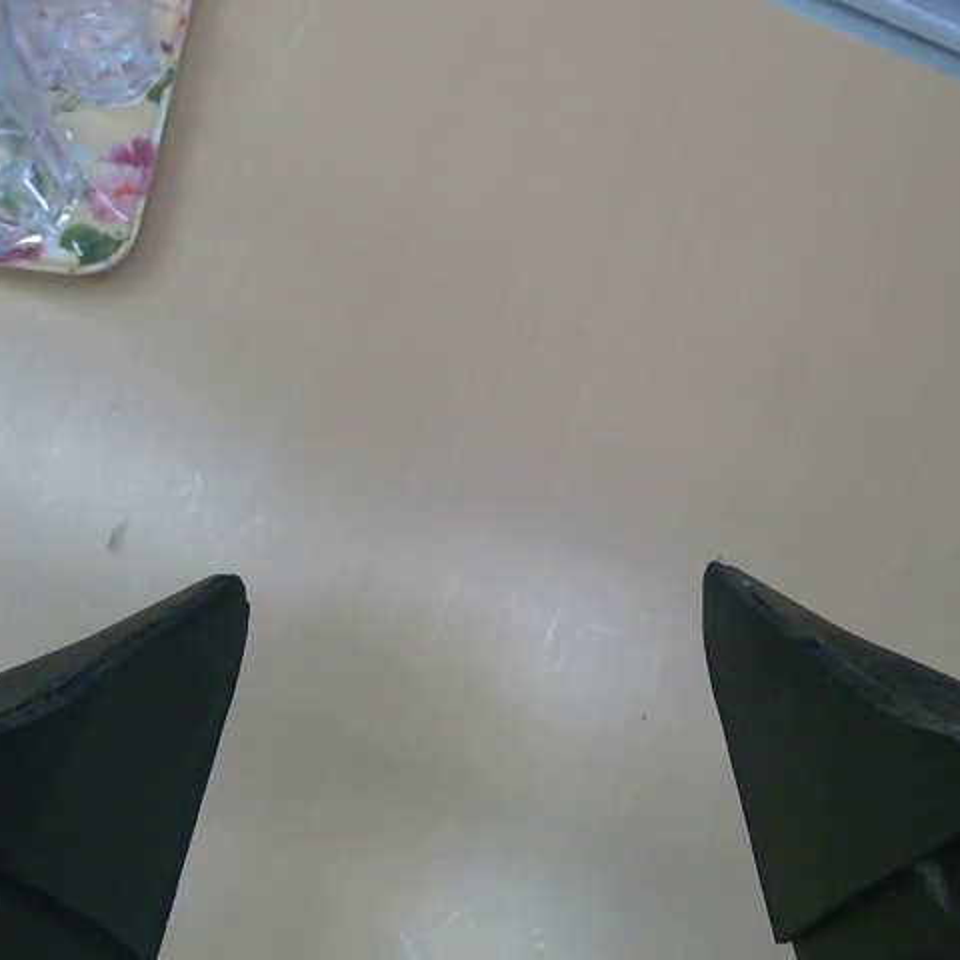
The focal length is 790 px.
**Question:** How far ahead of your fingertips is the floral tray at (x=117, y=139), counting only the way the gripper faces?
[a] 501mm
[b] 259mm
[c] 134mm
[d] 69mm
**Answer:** [b]

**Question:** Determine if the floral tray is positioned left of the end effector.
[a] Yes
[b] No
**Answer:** [a]

